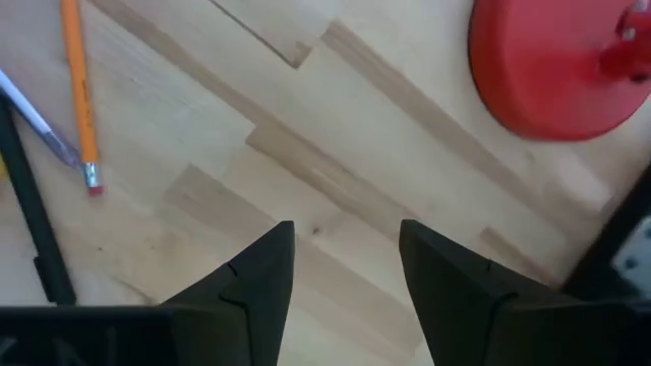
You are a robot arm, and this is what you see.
Compare the depth of the spot at pixel (449, 70) and the spot at pixel (142, 120); which is closer to the camera? Answer in a sentence. Answer: The spot at pixel (142, 120) is the nearer one.
How far off is the spot at pixel (117, 214) from the spot at pixel (142, 120) in millimetres? Roughly is fine. Tell me briefly. Answer: About 63 millimetres apart.
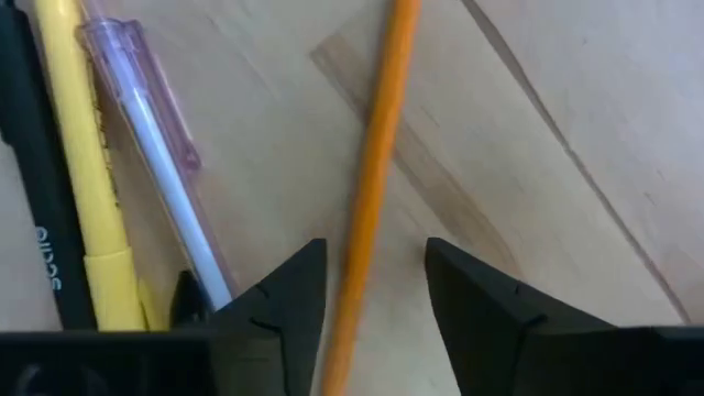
How far off is the spot at pixel (239, 106) from the spot at pixel (97, 272) in millimetres? Roughly is fine. Tell me briefly. Answer: About 62 millimetres apart.
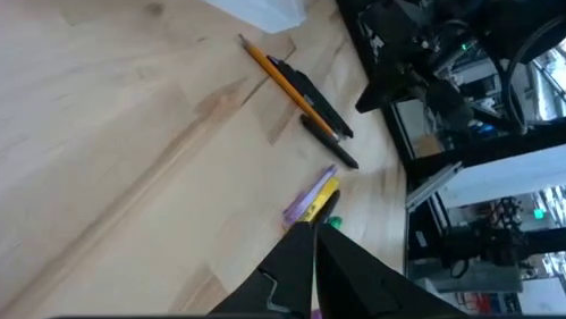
How far off is the spot at pixel (445, 73) from the spot at pixel (13, 137) in millimetres? Roughly is fine. Tell me briefly. Answer: About 392 millimetres apart.
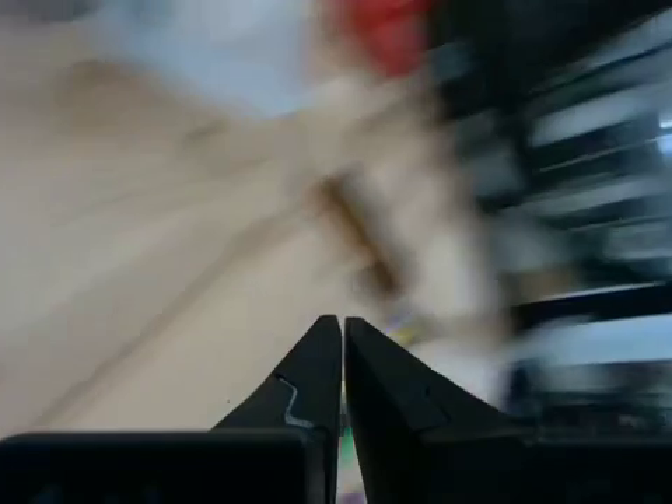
How far off is the spot at pixel (39, 199) from the spot at pixel (584, 445) in millimetres? Roughly is fine. Tell me briefly. Answer: About 187 millimetres apart.
